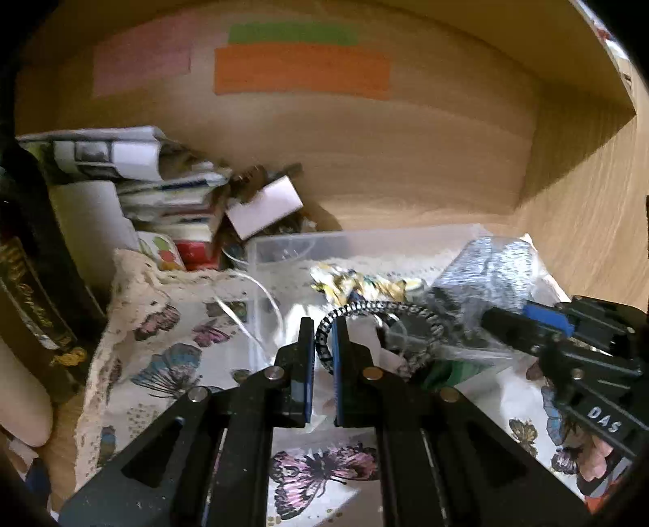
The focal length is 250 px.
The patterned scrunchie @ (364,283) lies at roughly 16 centimetres from the camera.
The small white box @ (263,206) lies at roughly 24 centimetres from the camera.
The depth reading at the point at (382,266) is 28 centimetres.
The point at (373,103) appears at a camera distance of 26 centimetres.
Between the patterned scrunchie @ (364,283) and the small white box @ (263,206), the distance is 13 centimetres.
